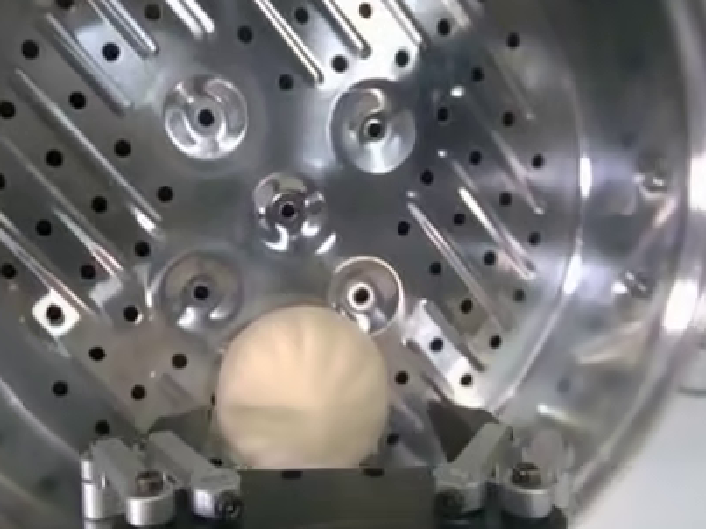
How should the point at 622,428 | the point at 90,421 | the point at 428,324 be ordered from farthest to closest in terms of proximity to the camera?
the point at 428,324 → the point at 90,421 → the point at 622,428

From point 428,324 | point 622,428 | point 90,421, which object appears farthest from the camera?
point 428,324

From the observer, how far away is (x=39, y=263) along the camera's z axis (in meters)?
0.231

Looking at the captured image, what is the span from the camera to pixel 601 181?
10.87 inches

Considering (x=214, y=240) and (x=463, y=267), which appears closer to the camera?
(x=214, y=240)

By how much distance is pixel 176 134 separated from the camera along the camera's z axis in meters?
0.237

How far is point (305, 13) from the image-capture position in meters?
0.245

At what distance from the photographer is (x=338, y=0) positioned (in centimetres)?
24.7

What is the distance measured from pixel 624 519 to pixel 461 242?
0.387 metres

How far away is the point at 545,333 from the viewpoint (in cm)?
28.7

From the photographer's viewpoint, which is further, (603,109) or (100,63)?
(603,109)

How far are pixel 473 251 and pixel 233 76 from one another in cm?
13.4

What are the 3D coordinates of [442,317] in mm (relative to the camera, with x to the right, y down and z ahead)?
(42, 26, 278)

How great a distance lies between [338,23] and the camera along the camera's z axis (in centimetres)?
24.9

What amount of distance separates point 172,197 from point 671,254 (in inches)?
7.92

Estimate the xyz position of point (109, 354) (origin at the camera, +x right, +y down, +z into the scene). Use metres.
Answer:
(-0.106, 0.039, 0.243)

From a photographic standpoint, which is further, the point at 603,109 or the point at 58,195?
the point at 603,109

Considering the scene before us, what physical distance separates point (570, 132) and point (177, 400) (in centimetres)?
21.9

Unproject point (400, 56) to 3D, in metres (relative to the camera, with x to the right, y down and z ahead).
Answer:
(0.020, -0.090, 0.257)

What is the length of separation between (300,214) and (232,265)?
3.7 centimetres

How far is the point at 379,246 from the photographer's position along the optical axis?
0.875ft

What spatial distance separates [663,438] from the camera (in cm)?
51.5

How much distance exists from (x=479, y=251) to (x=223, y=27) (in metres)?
0.151
